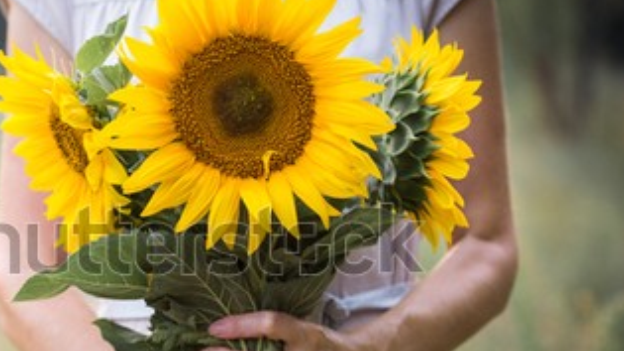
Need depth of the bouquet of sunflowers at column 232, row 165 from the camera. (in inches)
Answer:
43.9 in
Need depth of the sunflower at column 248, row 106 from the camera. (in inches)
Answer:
44.0 in
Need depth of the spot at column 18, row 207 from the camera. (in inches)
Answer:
56.0 in
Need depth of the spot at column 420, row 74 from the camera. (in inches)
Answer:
45.1 in
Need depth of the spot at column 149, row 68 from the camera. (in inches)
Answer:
43.2 in
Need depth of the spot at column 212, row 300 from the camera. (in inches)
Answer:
47.7 in
